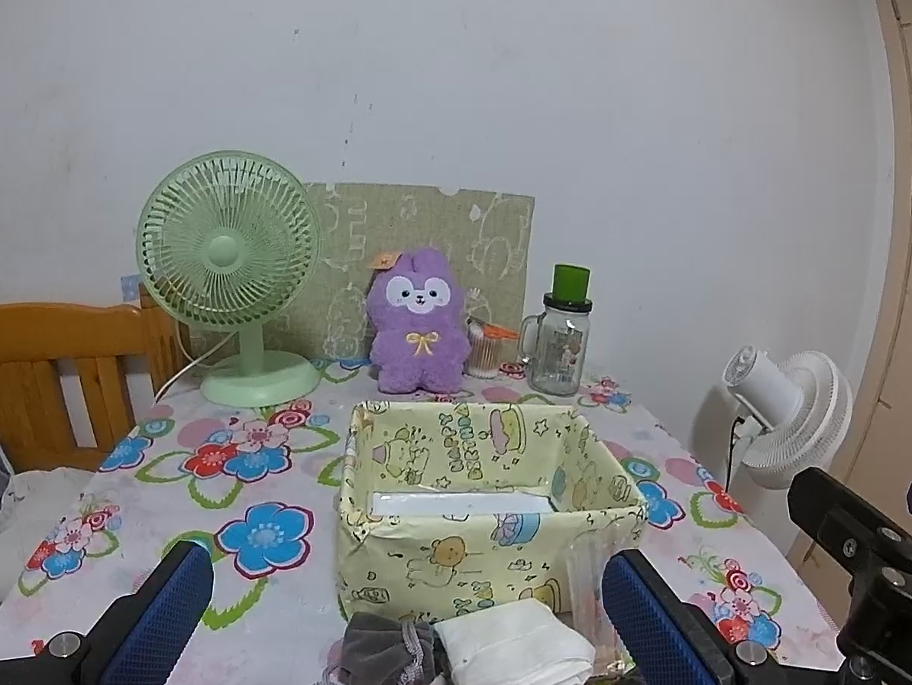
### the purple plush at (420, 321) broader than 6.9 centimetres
yes

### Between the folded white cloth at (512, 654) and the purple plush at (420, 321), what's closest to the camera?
the folded white cloth

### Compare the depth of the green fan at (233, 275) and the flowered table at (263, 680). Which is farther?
the green fan

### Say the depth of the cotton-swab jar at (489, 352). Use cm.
roughly 69.8 centimetres

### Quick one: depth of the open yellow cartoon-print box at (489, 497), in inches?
roughly 16.6 inches

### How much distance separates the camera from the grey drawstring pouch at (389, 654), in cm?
roughly 24.0 centimetres

